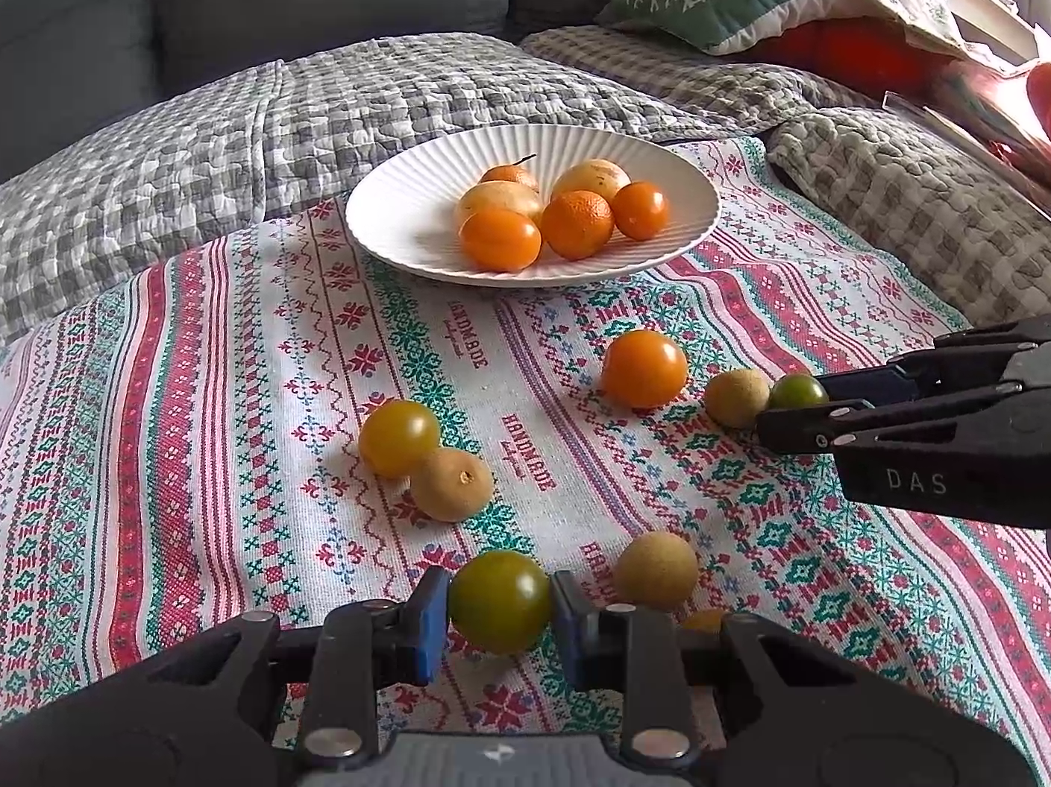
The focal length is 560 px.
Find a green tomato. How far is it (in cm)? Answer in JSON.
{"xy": [500, 601], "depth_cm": 14.0}
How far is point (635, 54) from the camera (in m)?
0.540
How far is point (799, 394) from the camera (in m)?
0.197
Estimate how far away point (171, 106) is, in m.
0.553
